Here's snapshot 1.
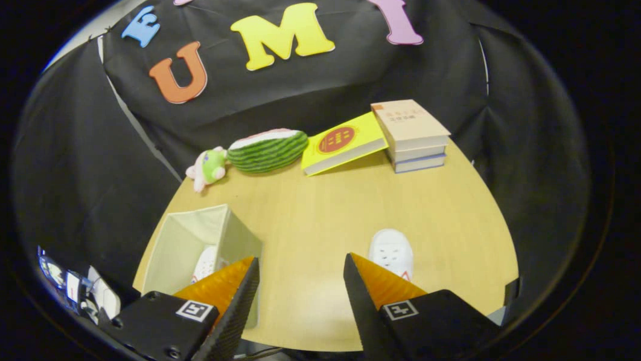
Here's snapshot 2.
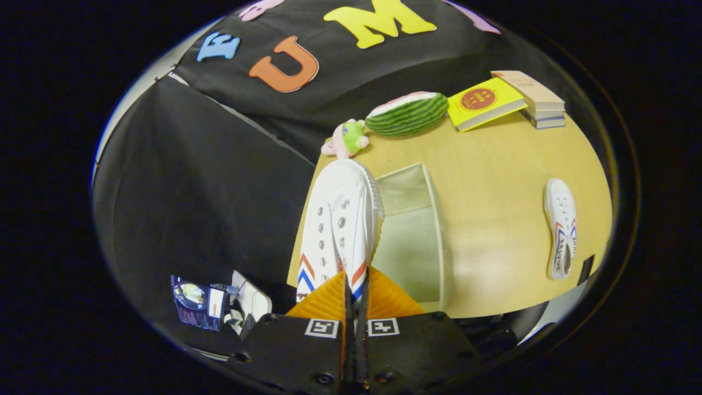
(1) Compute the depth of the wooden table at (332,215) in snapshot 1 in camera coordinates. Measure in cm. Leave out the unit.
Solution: 46.7
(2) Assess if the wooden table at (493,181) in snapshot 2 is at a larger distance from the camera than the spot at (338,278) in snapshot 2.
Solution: Yes
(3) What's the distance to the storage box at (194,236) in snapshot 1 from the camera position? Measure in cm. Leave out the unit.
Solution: 39.5
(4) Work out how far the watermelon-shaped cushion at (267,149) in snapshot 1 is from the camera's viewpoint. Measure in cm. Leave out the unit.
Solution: 58.0
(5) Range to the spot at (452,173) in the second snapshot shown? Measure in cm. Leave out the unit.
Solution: 40.7
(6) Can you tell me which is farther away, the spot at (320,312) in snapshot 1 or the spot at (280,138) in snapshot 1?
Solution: spot at (280,138) in snapshot 1
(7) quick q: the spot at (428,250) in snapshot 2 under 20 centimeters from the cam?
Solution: No
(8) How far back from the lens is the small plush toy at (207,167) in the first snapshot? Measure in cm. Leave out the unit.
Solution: 61.8
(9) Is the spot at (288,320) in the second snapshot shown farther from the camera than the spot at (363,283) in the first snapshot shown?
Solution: No
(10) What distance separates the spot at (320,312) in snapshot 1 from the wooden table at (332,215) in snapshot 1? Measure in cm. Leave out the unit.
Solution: 26.3
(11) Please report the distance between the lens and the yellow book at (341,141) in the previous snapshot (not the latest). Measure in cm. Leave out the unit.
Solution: 57.8
